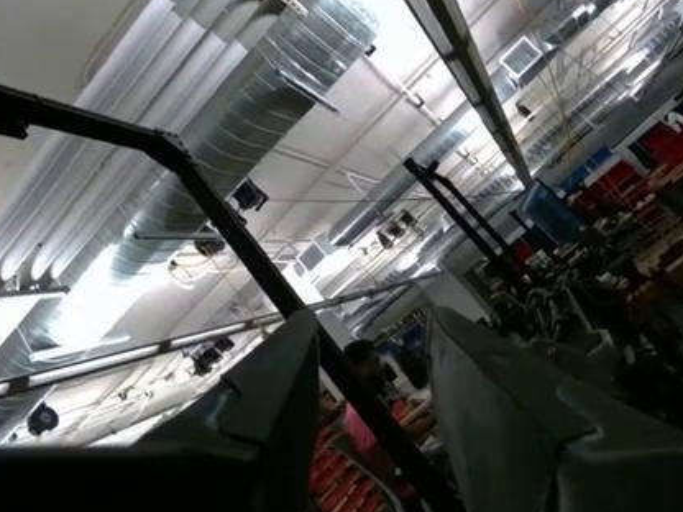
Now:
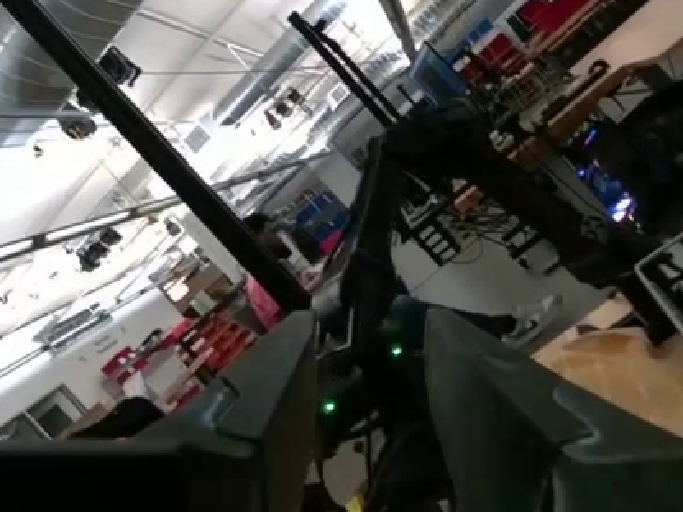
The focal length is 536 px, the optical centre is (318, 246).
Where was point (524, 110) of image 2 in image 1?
[640, 252]
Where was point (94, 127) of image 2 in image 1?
[223, 245]
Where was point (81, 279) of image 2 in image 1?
[192, 382]
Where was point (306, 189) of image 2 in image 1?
[414, 308]
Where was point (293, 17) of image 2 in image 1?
[408, 160]
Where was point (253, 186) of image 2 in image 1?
[362, 302]
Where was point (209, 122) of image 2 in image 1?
[324, 241]
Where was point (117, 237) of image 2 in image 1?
[230, 344]
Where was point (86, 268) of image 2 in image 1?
[198, 372]
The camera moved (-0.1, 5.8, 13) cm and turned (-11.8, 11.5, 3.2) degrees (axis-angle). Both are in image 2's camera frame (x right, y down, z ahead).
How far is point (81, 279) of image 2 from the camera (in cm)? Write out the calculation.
Same point in image 1: (192, 382)
Lens distortion: small
Corrected for the turn = (192, 382) rotated by (11.8, -11.5, -3.2) degrees = (82, 284)
Shift in y = 284 - 279 = 5 px, too small to triangulate
Estimated depth ~ 489.6 cm
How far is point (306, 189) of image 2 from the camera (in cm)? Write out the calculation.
Same point in image 1: (414, 308)
Lens distortion: small
Corrected for the turn = (414, 308) rotated by (11.8, -11.5, -3.2) degrees = (305, 194)
Shift in y = 194 - 189 = 5 px, too small to triangulate
Estimated depth ~ 524.8 cm
